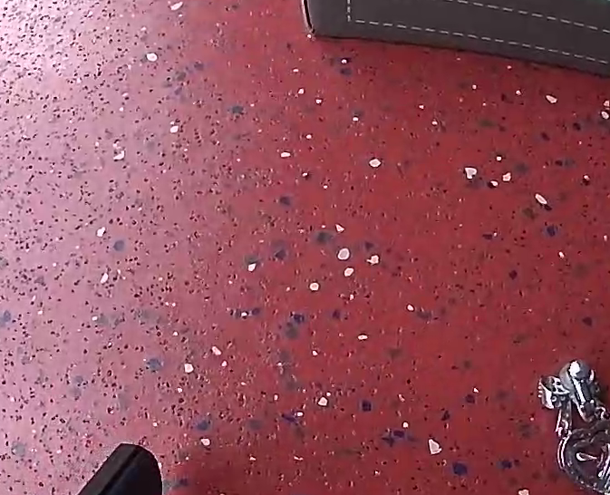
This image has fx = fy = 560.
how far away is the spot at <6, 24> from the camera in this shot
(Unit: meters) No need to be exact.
That's 0.17 meters.
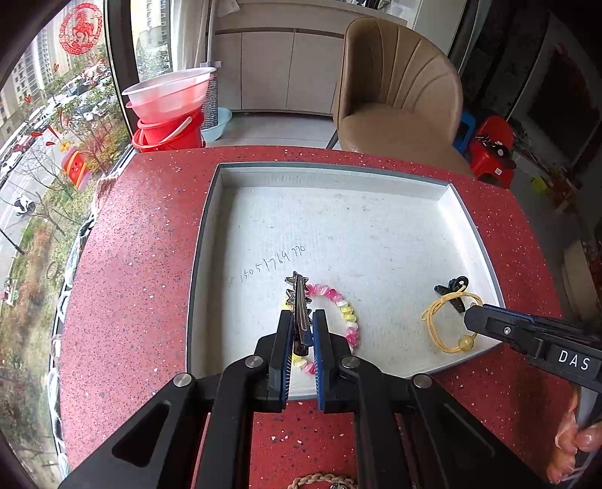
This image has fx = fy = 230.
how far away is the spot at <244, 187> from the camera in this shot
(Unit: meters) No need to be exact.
That's 0.24 meters.
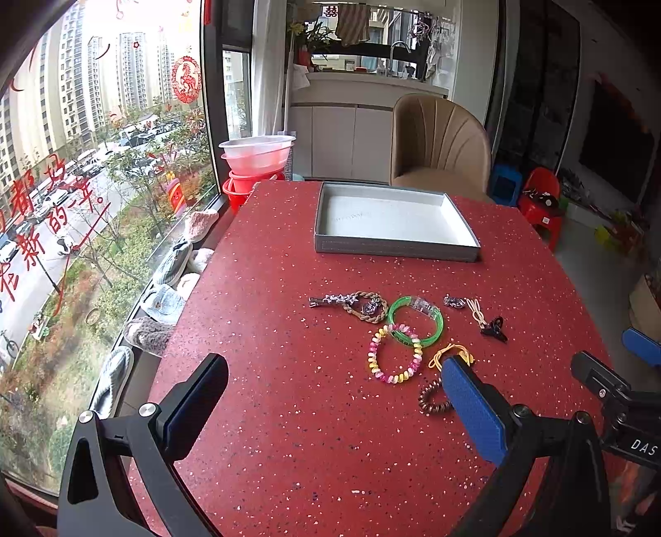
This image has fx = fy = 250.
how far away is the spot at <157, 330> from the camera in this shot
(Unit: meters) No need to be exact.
That's 0.61 meters.
